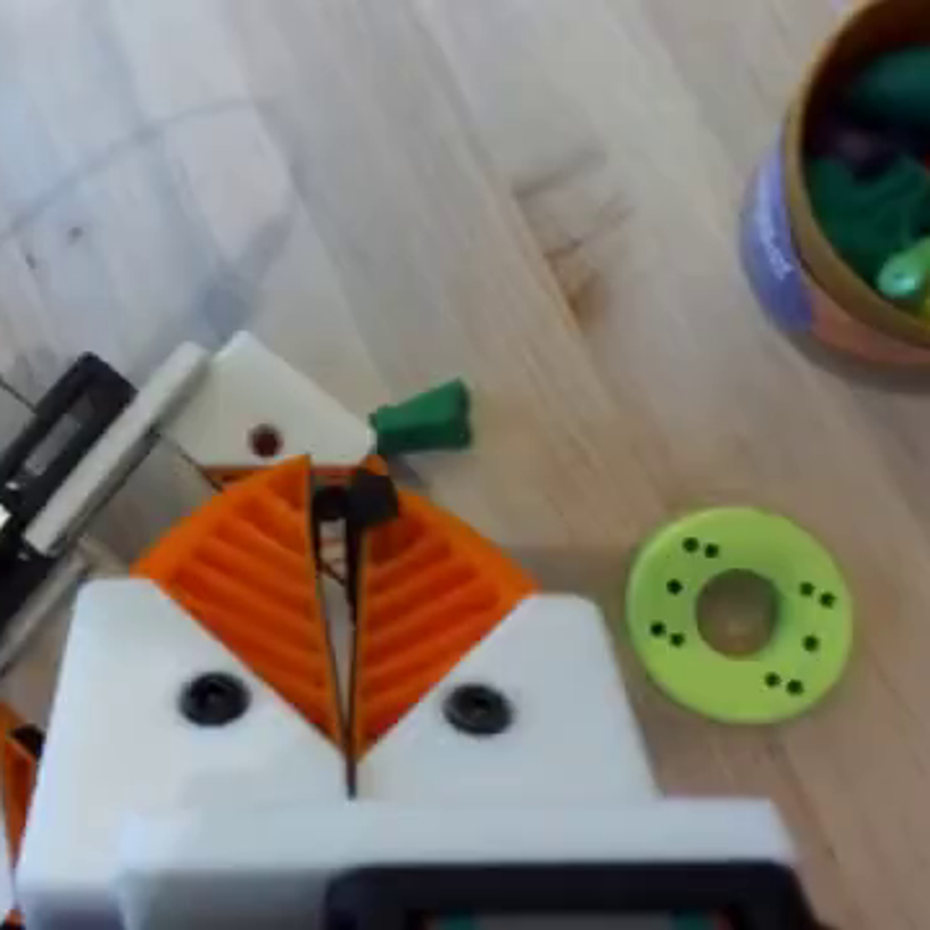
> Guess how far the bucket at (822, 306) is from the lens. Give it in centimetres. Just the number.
35.4
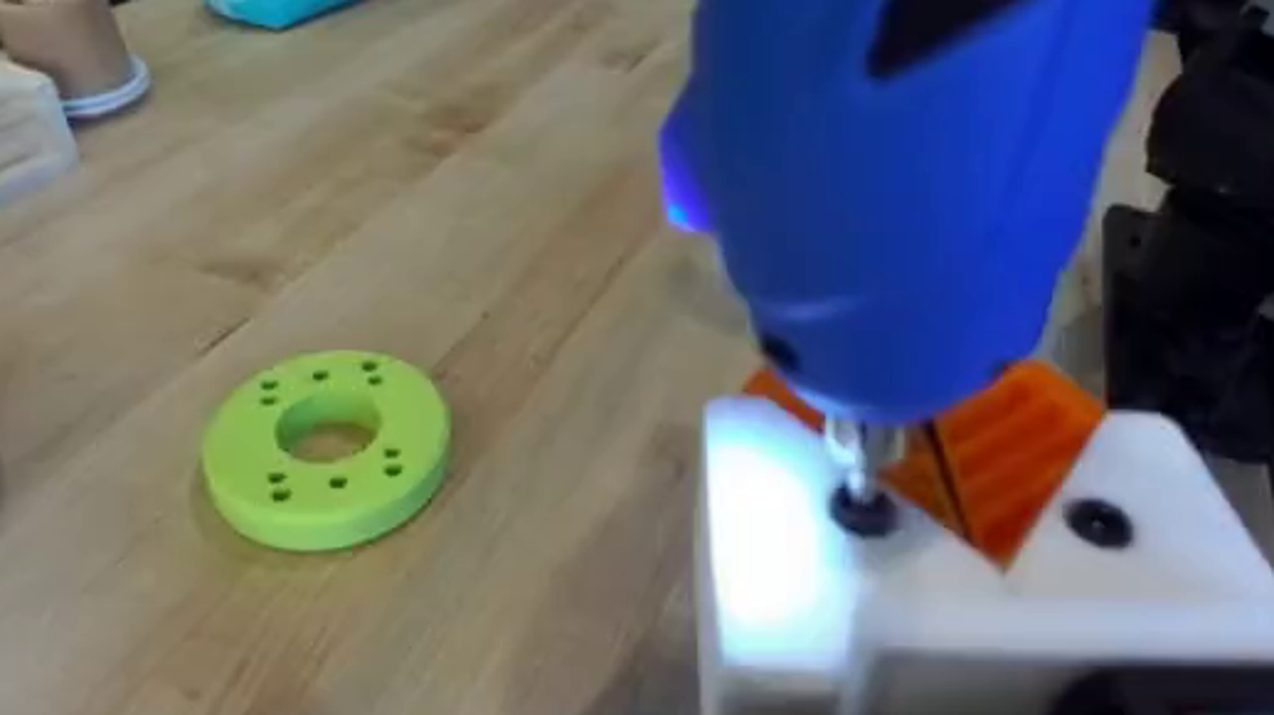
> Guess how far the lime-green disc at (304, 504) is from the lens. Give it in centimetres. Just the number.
31.1
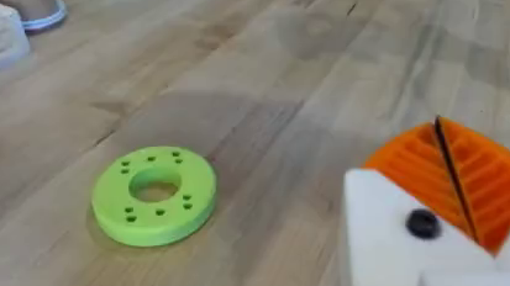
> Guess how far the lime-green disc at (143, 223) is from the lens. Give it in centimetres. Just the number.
31.0
